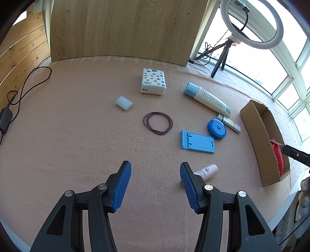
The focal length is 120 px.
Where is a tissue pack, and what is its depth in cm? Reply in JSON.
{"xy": [153, 84], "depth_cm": 24.5}
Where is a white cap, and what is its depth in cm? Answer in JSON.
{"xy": [124, 103], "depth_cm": 22.3}
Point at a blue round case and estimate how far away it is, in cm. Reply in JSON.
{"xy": [216, 129], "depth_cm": 23.9}
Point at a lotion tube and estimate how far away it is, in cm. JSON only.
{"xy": [207, 98], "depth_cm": 27.0}
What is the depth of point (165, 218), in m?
0.146
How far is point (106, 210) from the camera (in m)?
0.063
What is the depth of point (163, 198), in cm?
16.2
